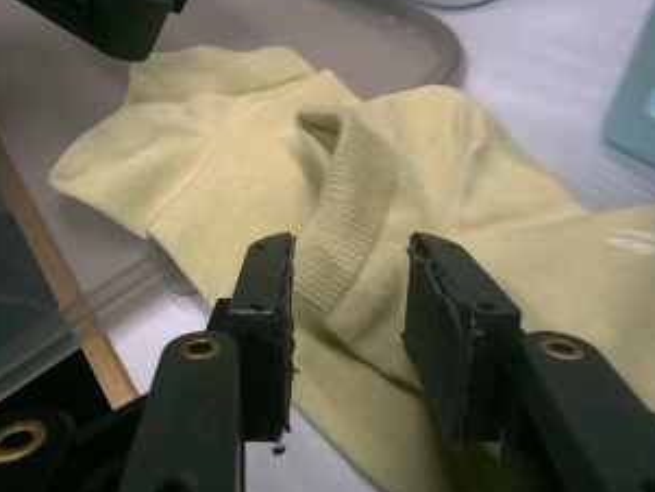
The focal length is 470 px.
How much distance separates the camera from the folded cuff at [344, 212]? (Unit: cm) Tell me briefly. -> Roughly 10.4 cm.
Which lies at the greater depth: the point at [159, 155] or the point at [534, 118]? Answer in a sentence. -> The point at [534, 118] is farther.
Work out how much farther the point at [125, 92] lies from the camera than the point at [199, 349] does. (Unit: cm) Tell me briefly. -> Looks like 12.3 cm.
